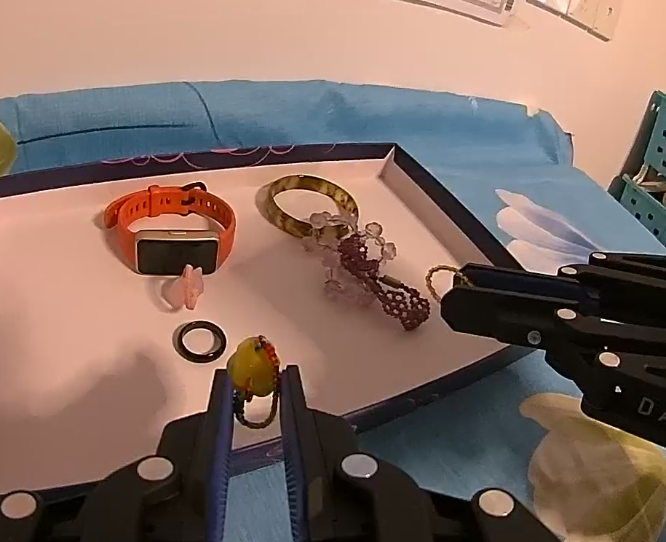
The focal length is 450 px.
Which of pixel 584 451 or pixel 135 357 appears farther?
pixel 584 451

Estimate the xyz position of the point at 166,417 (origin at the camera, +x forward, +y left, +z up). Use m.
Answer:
(0.167, 0.066, -0.061)

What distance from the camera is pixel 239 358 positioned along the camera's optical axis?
0.416ft

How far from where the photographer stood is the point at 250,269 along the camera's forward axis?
0.793 ft

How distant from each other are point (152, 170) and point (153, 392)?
5.63 inches

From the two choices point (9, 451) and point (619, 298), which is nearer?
point (9, 451)

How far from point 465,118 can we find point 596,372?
1.356 feet

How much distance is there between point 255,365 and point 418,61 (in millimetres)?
394

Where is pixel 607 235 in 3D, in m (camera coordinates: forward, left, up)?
(0.414, -0.297, 0.036)

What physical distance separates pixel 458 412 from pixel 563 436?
70 millimetres

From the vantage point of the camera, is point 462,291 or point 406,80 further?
point 406,80

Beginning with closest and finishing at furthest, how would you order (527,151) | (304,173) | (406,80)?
1. (304,173)
2. (406,80)
3. (527,151)

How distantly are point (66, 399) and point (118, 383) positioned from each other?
2.4 cm

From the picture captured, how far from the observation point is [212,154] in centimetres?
26.9

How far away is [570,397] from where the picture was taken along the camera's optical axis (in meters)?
0.24

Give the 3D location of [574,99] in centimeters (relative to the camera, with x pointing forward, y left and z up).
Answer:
(60.4, -39.7, 26.4)

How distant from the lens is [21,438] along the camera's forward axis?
136 mm

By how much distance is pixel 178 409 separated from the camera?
172 millimetres

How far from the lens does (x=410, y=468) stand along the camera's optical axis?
0.594ft

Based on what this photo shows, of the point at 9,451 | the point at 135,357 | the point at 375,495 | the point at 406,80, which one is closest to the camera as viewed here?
the point at 375,495

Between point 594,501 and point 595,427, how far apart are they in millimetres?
48

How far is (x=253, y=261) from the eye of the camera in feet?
0.81

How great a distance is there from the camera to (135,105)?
0.29 m
